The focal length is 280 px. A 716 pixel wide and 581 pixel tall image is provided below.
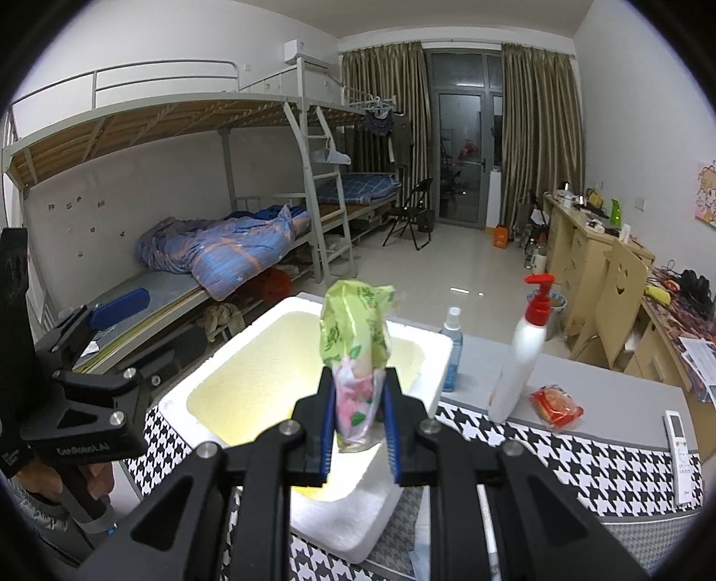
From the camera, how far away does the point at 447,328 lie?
32.8 cm

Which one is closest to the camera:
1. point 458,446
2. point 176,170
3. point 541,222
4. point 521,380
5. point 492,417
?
point 458,446

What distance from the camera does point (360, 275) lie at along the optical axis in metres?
2.40

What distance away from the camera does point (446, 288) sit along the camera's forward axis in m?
2.15

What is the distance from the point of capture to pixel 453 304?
194.5 cm

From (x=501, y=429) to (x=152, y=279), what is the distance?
1.99m

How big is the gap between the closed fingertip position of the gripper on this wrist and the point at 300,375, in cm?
17.0

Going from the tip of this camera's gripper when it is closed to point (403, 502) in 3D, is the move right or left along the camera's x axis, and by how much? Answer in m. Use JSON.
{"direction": "right", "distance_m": 0.047}

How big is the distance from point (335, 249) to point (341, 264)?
392mm

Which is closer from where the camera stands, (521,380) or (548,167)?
(521,380)

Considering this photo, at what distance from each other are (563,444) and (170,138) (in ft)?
8.95

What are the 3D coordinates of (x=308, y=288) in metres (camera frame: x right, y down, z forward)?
(-0.414, -0.131, 2.220)

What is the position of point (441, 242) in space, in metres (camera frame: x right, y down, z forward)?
(0.973, -0.722, 3.061)

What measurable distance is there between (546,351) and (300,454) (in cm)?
182.4

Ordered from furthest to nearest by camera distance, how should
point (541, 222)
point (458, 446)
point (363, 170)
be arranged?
1. point (363, 170)
2. point (541, 222)
3. point (458, 446)

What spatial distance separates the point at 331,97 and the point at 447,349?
4.21 metres

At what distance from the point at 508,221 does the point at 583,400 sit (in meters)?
3.45

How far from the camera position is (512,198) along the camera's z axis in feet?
9.58

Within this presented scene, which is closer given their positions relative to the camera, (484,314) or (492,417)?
(492,417)

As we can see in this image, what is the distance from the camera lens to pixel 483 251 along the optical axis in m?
2.81

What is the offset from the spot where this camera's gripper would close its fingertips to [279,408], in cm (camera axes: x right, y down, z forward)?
(-8.2, 7.1, 13.2)

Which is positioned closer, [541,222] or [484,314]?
[484,314]

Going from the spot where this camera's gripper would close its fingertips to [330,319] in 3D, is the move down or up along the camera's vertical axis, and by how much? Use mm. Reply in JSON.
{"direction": "up", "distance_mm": 30}

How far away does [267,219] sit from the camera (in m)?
1.87

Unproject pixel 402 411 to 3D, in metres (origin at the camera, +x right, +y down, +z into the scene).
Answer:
(0.015, 0.037, 0.090)

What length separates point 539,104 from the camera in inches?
83.13

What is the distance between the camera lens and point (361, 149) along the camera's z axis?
3.57 m
